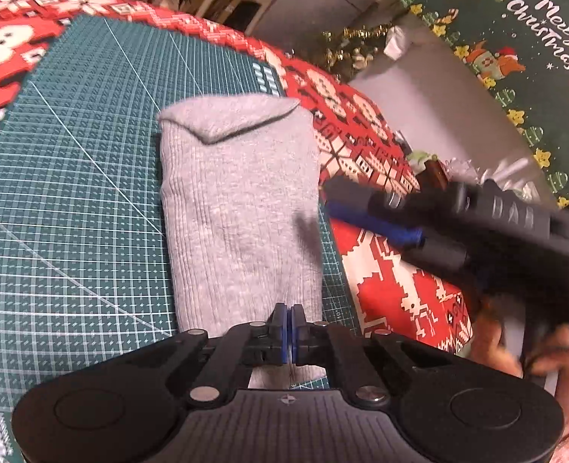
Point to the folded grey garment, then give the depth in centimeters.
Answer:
(240,205), 21.5 centimeters

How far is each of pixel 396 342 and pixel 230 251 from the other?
0.449 ft

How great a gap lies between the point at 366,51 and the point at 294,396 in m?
1.707

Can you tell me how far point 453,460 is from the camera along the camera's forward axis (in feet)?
0.101

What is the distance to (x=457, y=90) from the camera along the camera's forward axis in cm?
91.1

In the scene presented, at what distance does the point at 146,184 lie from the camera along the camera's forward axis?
216 millimetres

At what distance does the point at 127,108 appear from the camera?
9.68 inches

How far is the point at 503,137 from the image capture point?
78.5 cm

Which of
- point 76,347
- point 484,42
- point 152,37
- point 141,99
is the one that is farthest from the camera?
point 484,42

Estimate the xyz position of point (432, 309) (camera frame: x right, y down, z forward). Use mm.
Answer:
(249, 130, 415)

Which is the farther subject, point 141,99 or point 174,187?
point 141,99

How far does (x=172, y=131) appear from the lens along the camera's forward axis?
0.209 metres

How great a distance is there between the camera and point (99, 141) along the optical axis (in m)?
0.205

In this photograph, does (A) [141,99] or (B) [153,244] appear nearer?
(B) [153,244]

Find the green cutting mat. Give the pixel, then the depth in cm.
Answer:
(73,179), 17.3 cm

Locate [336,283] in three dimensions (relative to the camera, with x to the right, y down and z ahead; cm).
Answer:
(5.6, 5.6, 29.4)

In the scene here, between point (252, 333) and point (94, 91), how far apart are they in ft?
0.990

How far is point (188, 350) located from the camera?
0.256 feet
